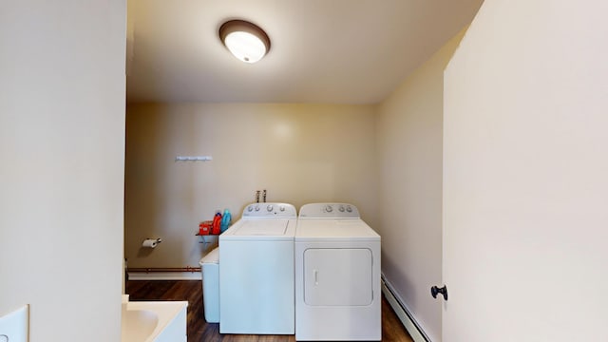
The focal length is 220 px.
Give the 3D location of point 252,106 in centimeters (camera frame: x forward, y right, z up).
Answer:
(279, -67, 83)

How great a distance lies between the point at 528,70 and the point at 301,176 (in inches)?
94.2

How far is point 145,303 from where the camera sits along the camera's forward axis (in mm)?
1012

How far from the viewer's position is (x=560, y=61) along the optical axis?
44 centimetres

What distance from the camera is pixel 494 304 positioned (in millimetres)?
637

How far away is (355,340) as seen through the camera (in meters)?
1.73

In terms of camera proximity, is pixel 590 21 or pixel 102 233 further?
pixel 102 233

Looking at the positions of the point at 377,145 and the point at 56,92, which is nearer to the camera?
the point at 56,92

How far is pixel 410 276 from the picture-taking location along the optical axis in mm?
1938

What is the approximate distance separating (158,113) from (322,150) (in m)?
2.21

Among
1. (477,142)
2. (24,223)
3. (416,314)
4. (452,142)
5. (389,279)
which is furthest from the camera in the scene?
(389,279)

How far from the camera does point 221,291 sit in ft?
6.04

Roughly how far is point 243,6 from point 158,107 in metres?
2.21

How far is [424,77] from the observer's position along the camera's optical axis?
174cm

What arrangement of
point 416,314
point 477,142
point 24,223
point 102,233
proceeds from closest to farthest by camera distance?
1. point 24,223
2. point 102,233
3. point 477,142
4. point 416,314

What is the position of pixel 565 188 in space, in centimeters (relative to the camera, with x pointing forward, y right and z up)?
(44, 53, -4)

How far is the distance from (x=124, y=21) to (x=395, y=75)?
6.58ft

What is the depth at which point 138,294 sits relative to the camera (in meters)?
2.51

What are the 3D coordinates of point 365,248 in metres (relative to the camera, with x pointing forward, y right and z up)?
(1.77, 0.50, -0.63)

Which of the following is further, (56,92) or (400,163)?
(400,163)

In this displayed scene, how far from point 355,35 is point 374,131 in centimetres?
152

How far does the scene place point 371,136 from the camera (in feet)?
9.27

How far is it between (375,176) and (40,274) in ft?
9.24
